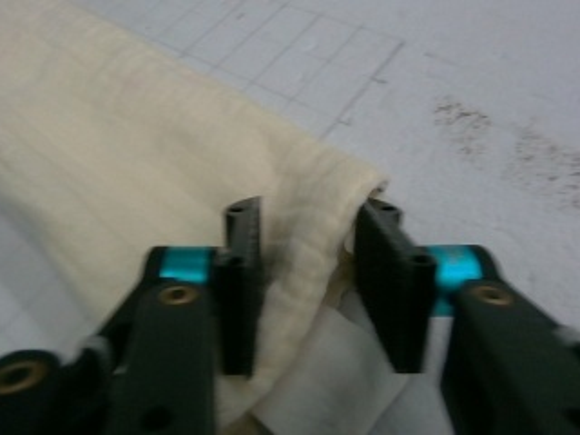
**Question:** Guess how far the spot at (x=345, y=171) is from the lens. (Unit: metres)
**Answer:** Roughly 0.098 metres.

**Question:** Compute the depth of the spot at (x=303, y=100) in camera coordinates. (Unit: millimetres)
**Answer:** 146 millimetres or so.

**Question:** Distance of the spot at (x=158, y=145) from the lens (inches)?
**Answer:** It's roughly 4.9 inches from the lens.

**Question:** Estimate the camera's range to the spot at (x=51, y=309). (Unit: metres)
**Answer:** Approximately 0.112 metres.

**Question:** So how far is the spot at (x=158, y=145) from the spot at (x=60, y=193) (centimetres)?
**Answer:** Approximately 3.3 centimetres.

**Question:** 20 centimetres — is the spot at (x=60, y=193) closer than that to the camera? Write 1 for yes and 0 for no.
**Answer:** 1

